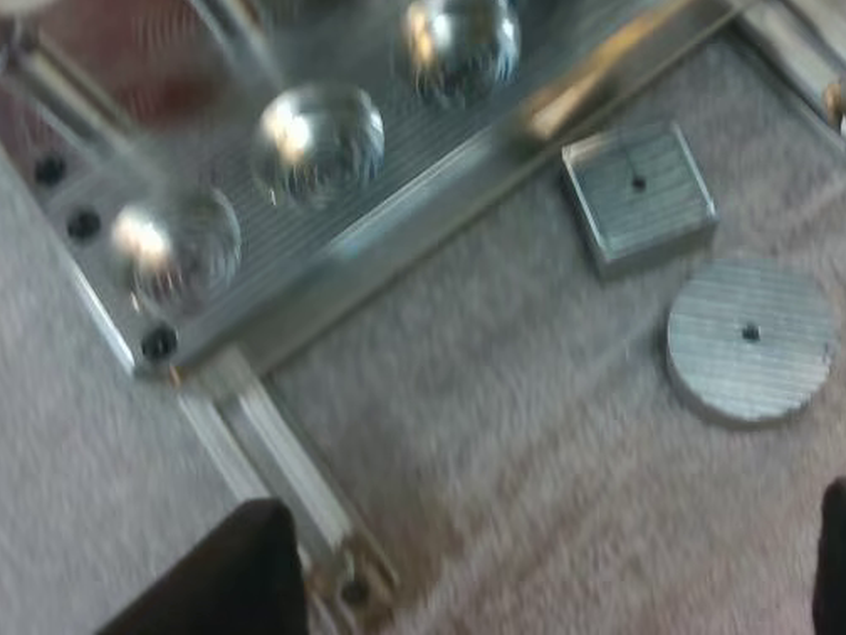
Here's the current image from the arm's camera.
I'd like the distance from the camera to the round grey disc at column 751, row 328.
around 0.306 meters
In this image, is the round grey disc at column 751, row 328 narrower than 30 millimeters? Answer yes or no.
no
